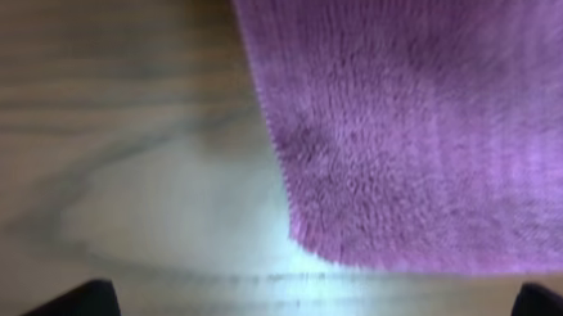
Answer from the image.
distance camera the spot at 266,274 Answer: 17.7 centimeters.
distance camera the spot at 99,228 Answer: 17.2 centimeters.
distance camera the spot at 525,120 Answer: 15.2 centimeters.
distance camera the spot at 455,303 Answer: 17.9 centimeters.
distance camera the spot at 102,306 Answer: 9.3 centimeters.
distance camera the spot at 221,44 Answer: 14.7 centimeters.
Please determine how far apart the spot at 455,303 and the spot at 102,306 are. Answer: Roughly 14.8 centimeters in a straight line.
